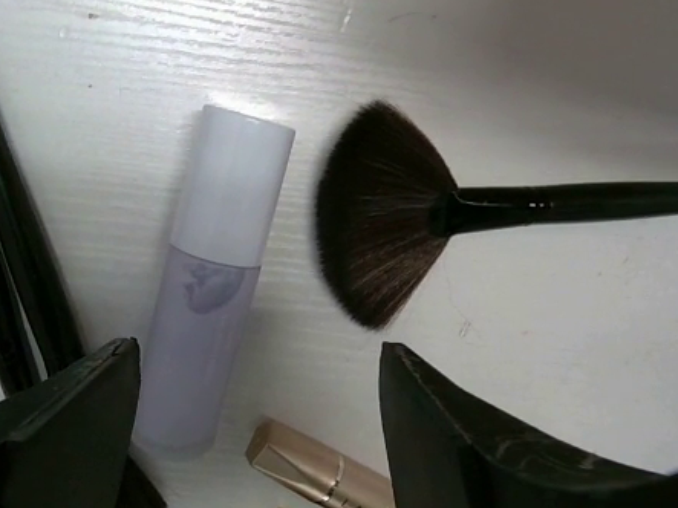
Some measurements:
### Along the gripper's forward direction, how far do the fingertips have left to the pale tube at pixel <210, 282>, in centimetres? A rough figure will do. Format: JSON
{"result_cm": 4}

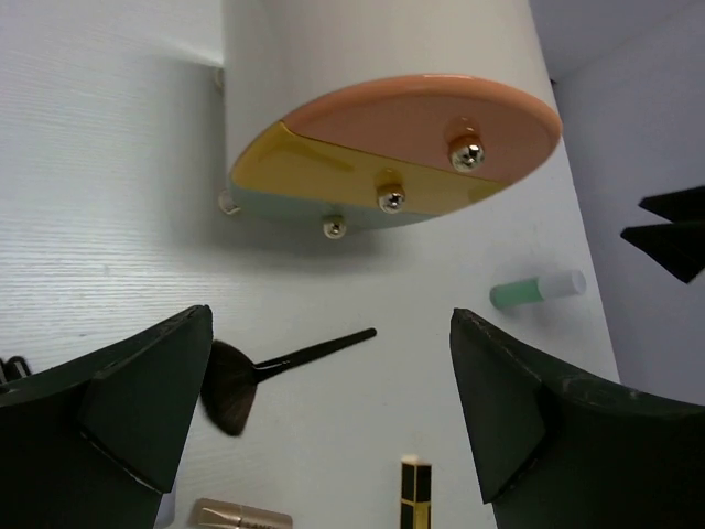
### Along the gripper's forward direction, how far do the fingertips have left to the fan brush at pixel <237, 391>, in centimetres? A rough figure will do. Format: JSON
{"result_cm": 7}

